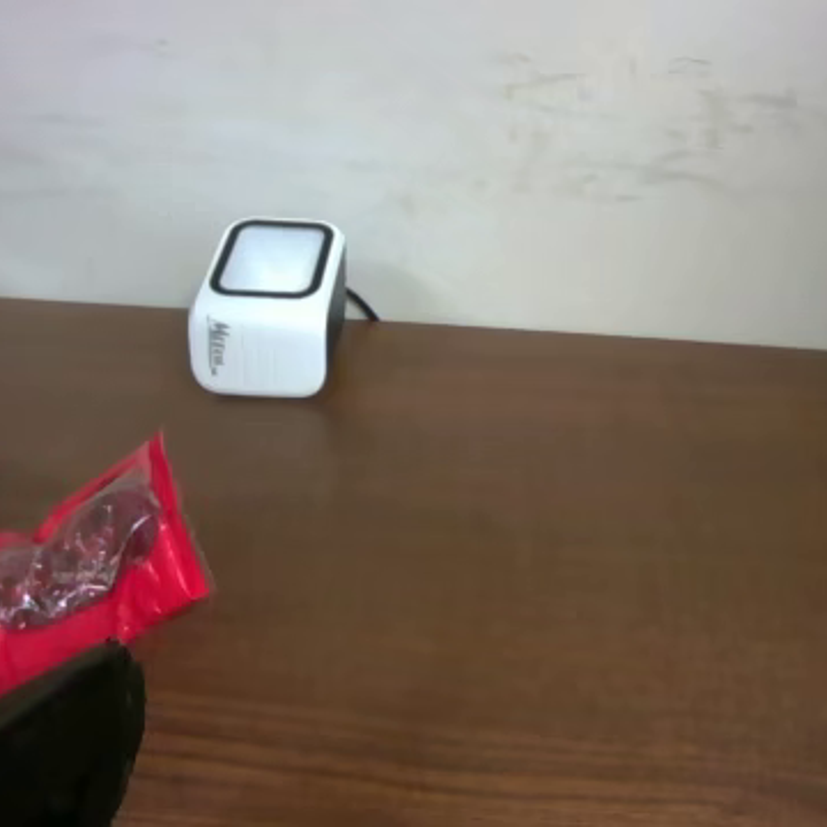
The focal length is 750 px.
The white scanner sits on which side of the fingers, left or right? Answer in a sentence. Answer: I'm going with left.
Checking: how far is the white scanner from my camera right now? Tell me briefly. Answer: Close to 476 millimetres.
